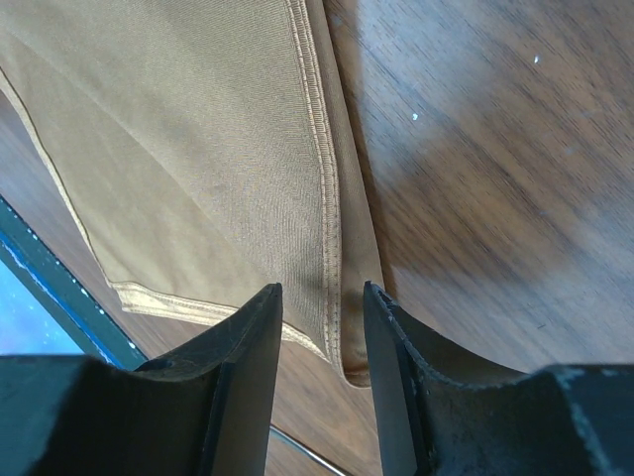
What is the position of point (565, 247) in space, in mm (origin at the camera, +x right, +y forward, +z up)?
(78, 125, -1)

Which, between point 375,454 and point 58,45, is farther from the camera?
point 375,454

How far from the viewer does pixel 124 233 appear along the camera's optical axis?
0.872 feet

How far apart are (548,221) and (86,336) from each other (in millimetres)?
432

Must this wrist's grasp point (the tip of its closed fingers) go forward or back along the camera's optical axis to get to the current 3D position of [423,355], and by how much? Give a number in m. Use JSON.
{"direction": "back", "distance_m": 0.070}

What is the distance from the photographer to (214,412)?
0.062m

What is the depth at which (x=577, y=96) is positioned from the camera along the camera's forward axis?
0.105 metres

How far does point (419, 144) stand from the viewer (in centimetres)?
13.4

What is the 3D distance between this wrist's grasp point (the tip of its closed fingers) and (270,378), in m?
0.042

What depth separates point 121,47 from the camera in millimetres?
181

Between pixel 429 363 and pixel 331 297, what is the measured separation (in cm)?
8.9

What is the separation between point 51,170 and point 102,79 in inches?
4.48

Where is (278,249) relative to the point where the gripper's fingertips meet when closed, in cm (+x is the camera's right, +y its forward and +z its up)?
(-2.0, 3.6, 1.5)

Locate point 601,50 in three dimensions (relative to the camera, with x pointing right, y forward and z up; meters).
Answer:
(0.070, 0.098, 0.049)

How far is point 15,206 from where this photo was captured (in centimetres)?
34.8

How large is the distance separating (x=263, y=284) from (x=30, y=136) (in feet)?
0.684

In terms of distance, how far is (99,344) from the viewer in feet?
1.297

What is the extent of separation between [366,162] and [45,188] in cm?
27.8

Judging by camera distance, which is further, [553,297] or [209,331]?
[553,297]

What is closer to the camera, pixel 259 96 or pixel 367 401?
pixel 259 96

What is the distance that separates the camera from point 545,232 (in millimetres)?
126

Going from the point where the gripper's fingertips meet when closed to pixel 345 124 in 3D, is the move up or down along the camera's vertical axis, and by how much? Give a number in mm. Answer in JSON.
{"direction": "up", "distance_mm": 62}

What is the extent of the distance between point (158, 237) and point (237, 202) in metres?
0.086

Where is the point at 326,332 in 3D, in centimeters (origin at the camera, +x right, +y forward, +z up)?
(0.1, 16.5, -3.7)

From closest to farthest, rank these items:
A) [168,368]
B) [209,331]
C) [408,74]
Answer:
[168,368], [209,331], [408,74]

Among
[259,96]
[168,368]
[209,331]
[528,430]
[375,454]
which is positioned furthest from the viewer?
[375,454]

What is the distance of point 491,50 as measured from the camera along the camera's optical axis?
0.361ft
